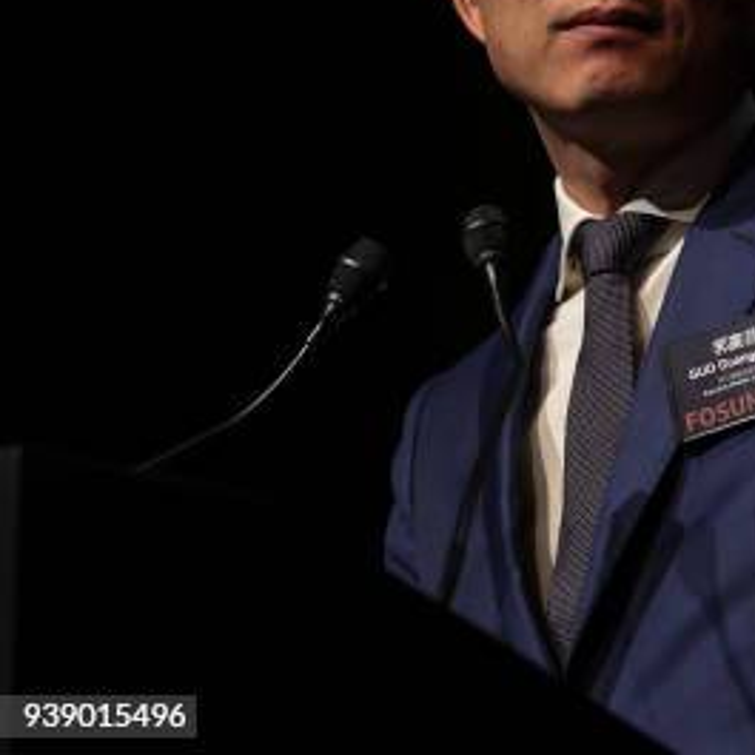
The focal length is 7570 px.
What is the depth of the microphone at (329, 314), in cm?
310.5
